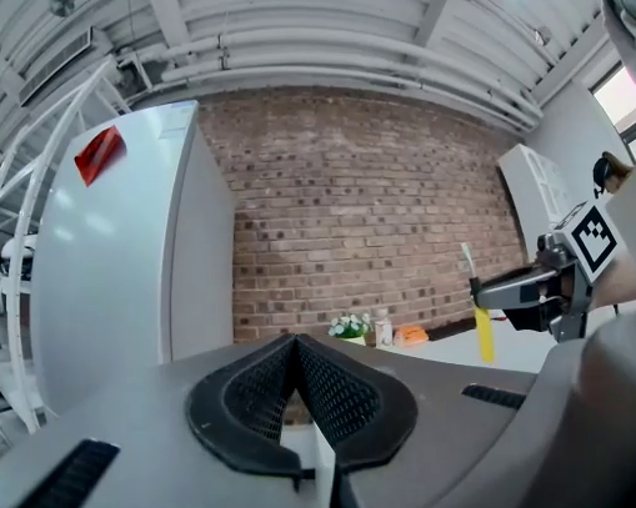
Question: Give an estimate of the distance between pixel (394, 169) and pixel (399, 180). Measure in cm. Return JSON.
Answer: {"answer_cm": 8.2}

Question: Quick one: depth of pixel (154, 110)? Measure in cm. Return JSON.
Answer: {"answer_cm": 30.5}

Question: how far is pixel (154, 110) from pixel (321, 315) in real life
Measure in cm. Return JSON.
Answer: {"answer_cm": 99.2}

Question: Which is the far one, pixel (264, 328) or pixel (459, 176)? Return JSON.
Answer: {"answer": "pixel (459, 176)"}

